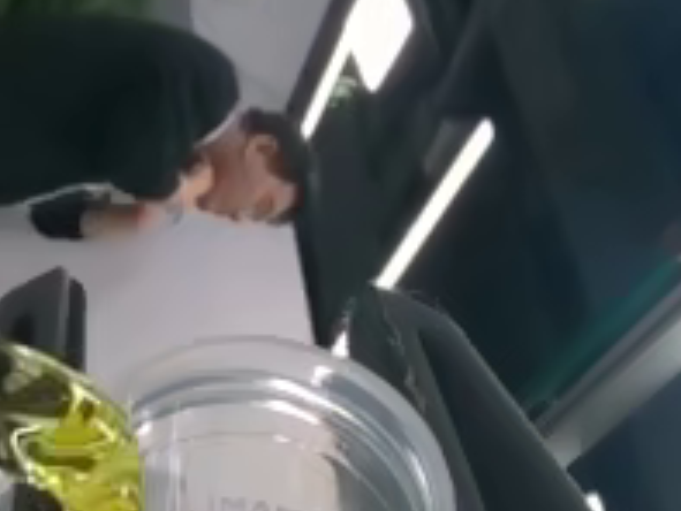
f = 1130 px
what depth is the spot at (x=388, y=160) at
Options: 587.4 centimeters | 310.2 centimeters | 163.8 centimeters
587.4 centimeters
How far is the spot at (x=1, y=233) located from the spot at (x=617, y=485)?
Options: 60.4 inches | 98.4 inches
98.4 inches
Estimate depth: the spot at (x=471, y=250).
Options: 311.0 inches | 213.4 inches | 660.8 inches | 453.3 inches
213.4 inches
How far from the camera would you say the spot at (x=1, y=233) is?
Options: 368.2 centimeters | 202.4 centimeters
368.2 centimeters
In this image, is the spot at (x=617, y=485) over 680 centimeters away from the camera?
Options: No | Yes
No
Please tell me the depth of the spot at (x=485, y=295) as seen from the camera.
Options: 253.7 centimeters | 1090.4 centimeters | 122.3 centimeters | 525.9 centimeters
525.9 centimeters
